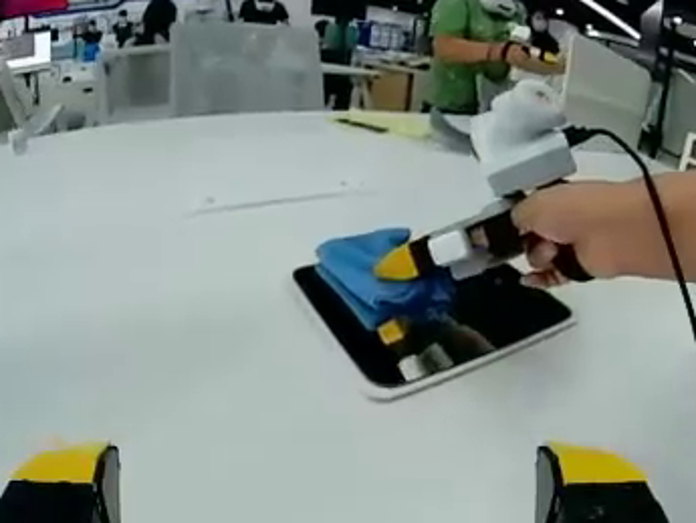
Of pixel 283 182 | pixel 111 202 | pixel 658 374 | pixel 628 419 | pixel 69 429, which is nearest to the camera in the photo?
pixel 69 429

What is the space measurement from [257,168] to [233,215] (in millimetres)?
189

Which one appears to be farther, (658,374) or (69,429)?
(658,374)

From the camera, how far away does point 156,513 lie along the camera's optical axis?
17.4cm

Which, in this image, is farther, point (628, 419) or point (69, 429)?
point (628, 419)

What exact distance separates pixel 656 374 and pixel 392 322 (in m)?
0.26

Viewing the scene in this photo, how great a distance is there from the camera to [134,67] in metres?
1.52

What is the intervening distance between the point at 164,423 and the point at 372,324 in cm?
17.1

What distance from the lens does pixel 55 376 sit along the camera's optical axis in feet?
0.78

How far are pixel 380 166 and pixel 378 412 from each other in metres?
0.54

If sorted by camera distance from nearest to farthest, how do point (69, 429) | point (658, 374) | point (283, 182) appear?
point (69, 429), point (658, 374), point (283, 182)

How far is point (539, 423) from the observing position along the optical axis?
10.21 inches

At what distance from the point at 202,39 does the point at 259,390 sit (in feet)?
3.34

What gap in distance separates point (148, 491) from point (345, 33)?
4.38 meters

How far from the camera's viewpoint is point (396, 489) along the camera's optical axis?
210mm

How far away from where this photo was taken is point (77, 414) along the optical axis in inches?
8.51

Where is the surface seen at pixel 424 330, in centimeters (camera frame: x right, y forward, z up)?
(6.1, 33.3, -5.4)

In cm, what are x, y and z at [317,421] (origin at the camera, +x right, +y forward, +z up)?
(-1.7, 24.8, -9.7)

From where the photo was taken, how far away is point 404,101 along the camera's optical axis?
4280 mm

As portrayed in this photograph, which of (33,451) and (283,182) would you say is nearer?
(33,451)

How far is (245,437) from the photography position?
230 millimetres

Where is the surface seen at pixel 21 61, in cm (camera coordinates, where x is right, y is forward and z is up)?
(-204.6, 190.6, 128.6)

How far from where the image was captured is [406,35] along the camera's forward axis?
5476 mm
